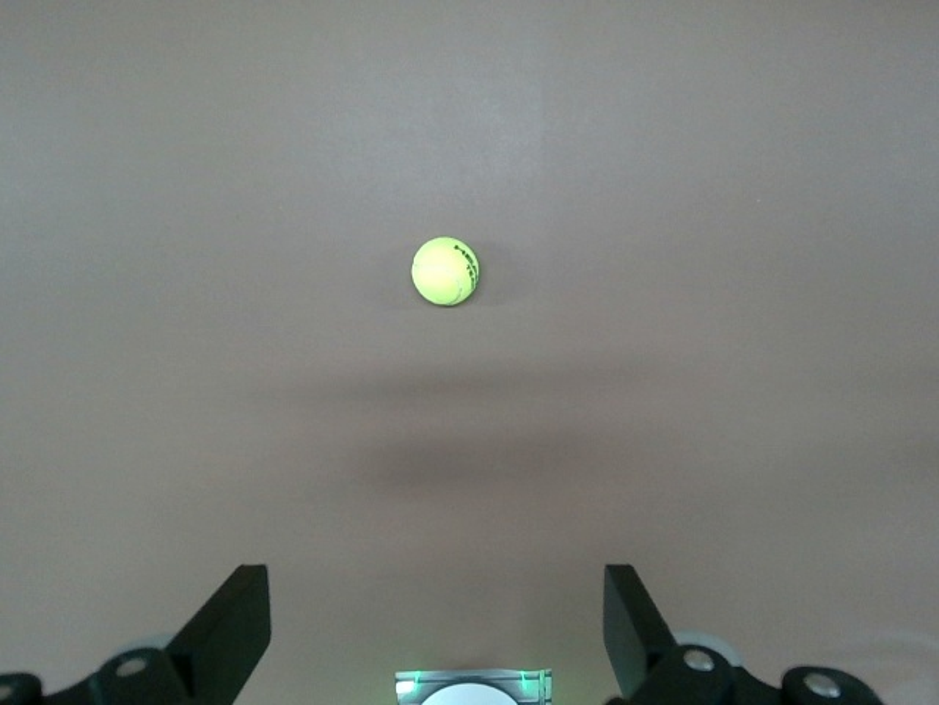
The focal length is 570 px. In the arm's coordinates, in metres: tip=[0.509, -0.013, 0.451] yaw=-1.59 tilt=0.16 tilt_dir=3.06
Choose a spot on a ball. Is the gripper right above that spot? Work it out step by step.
Ball: pixel (446, 272)
Where the gripper would land: (468, 314)
Gap right in the image ~ -0.018 m
Gap up in the image ~ 0.050 m
Image right, in the arm's axes = (cos(yaw), sin(yaw)) = (cos(-1.59), sin(-1.59)) = (-0.019, -1.000)
Image up, in the arm's axes = (-sin(yaw), cos(yaw)) = (1.000, -0.019)
Move = gap right * image right + gap up * image up = -0.018 * (-0.019, -1.000) + 0.050 * (1.000, -0.019) = (0.050, 0.017) m
New position = tip + move = (0.509, -0.013) + (0.050, 0.017) = (0.559, 0.004) m
Distance to move = sqrt(0.050**2 + 0.017**2) = 0.053 m
Lined up (within 0.02 m)? 0.053 >= 0.02, so no
